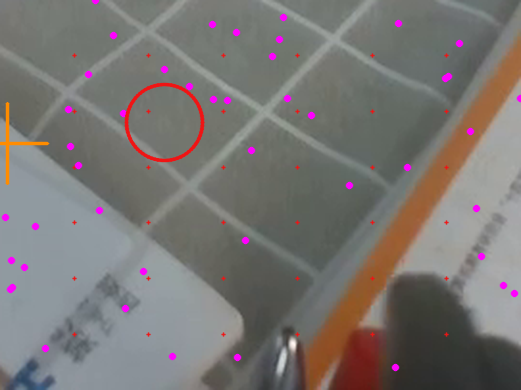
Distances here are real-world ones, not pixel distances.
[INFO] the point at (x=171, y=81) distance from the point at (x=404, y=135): 7.5 cm.
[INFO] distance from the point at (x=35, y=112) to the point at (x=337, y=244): 10.1 cm.
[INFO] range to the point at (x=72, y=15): 37.8 cm.
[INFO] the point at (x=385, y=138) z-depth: 36.4 cm.
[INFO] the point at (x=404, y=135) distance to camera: 36.6 cm.
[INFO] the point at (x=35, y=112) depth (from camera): 35.3 cm.
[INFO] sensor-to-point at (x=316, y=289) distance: 33.1 cm.
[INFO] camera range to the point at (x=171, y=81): 36.8 cm.
